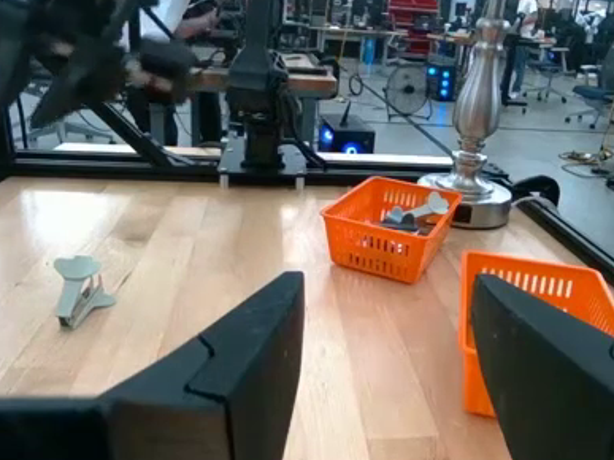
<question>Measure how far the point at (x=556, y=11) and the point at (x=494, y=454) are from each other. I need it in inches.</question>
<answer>roughly 181.1 in</answer>
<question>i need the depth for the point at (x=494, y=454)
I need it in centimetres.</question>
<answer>roughly 30.3 cm</answer>
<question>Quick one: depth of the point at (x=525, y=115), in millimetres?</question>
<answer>roughly 4433 mm</answer>
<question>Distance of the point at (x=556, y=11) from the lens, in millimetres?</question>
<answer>roughly 4012 mm</answer>
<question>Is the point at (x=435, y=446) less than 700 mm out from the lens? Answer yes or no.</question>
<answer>yes</answer>
